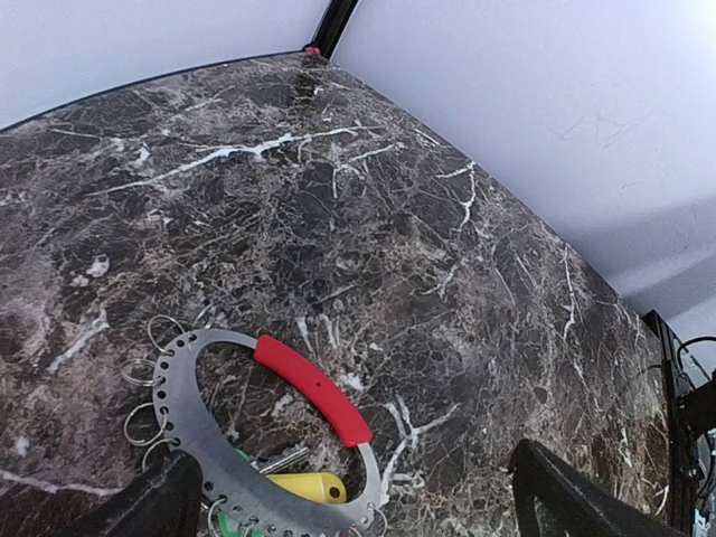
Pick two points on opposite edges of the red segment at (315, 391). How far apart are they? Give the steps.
Real span ≈ 8.2 cm
Opposite edges: (259, 338), (368, 442)
Span in the image = √((368 − 259)² + (442 − 338)²) = 151 px
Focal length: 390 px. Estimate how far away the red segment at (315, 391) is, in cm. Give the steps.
Distance from the camera = focal length × real span ÷ span in the image = 390 × 8.2 ÷ 151 = 21.2 cm
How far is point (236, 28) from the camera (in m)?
0.40
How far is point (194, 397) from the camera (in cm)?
16.6
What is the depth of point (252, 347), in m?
0.20
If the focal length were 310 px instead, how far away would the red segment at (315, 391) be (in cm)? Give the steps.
Distance from the camera = focal length × real span ÷ span in the image = 310 × 8.2 ÷ 151 = 16.8 cm
